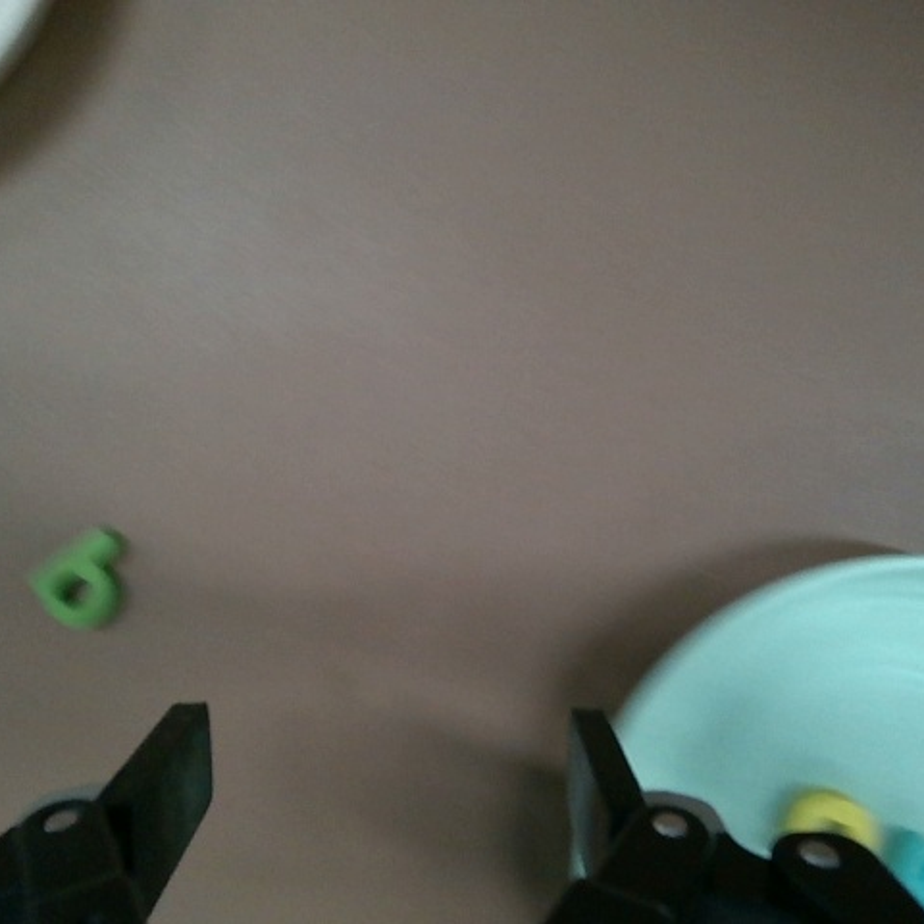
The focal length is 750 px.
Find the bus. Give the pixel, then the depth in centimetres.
Not in frame.
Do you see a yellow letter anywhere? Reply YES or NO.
YES.
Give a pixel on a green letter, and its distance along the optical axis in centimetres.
[79, 578], 25.5 cm
